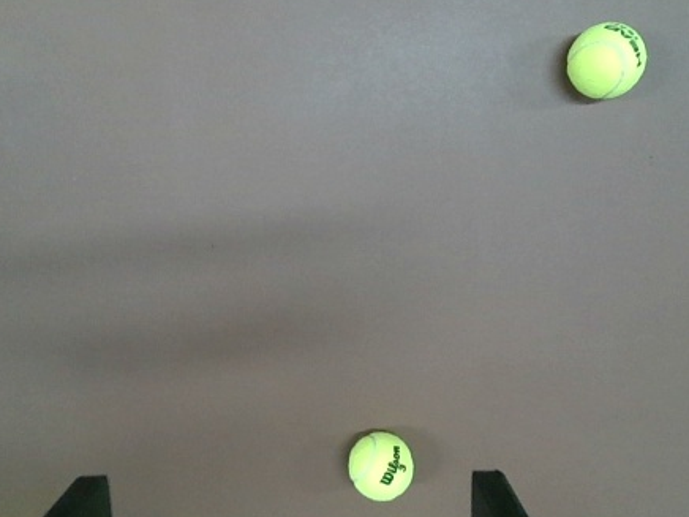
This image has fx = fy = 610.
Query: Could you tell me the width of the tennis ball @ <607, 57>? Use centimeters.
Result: 6.5
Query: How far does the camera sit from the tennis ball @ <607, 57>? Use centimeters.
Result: 53.5
